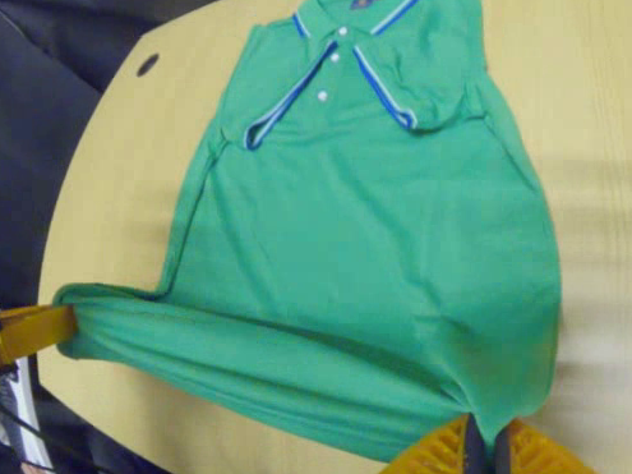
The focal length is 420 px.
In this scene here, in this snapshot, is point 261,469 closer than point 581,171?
No

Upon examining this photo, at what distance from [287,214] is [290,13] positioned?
13.96 inches

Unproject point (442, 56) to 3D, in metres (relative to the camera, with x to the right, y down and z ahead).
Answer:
(0.101, -0.188, 0.331)

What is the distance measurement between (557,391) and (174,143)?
484 mm

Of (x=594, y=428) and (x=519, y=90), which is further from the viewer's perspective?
(x=519, y=90)

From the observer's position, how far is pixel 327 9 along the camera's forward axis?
0.45 metres

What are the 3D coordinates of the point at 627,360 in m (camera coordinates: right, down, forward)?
(0.177, 0.088, 0.182)

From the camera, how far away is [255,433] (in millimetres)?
297

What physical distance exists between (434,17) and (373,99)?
0.465ft

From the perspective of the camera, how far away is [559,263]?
8.78 inches

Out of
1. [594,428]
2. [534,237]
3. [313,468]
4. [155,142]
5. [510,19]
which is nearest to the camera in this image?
[594,428]

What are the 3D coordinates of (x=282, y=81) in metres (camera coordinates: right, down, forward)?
(-0.048, -0.185, 0.420)

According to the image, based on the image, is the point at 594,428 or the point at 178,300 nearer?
the point at 594,428

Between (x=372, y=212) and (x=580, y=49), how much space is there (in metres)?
0.25

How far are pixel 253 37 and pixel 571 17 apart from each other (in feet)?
1.28

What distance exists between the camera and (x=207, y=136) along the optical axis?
43.7 centimetres

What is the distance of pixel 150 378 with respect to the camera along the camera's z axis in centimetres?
37.9

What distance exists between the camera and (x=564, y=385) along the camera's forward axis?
197 millimetres

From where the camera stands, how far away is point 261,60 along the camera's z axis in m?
0.46

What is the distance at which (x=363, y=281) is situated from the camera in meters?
0.28

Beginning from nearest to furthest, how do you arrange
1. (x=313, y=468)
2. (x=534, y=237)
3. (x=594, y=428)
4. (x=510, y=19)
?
1. (x=594, y=428)
2. (x=534, y=237)
3. (x=313, y=468)
4. (x=510, y=19)

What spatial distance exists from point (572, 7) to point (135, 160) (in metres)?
0.56

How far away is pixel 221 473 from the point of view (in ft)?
1.00
